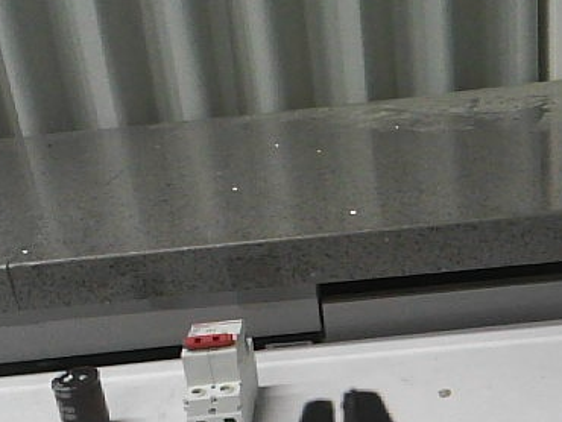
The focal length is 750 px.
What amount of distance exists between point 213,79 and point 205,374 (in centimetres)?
67.4

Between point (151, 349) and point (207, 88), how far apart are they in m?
0.547

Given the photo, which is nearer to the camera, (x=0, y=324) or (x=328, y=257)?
(x=328, y=257)

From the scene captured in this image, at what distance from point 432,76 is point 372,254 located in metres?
0.550

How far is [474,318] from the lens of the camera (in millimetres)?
581

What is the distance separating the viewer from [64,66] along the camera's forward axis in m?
1.092

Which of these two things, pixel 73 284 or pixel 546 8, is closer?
pixel 73 284

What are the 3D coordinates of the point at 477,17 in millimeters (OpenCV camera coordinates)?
(266, -261, 1011)

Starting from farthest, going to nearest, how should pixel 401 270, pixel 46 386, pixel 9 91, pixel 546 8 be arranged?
1. pixel 9 91
2. pixel 546 8
3. pixel 46 386
4. pixel 401 270

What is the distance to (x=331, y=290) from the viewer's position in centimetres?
60.1

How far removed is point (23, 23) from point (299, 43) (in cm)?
37.4

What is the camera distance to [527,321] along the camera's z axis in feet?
1.899

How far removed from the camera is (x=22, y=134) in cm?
112.6

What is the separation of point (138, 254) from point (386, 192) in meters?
0.213

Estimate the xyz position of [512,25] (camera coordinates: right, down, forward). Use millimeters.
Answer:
(315, -252, 1014)

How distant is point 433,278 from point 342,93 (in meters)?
0.516

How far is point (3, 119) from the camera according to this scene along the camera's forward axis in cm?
113.3

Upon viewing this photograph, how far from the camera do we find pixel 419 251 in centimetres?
54.6

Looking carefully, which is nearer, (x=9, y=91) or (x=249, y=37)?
(x=249, y=37)

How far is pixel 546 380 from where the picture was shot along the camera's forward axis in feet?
1.615

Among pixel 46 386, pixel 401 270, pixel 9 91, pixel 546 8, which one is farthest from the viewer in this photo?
pixel 9 91

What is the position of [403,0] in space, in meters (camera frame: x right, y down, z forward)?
(0.166, -0.284, 1.020)

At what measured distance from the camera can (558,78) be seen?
1032 mm
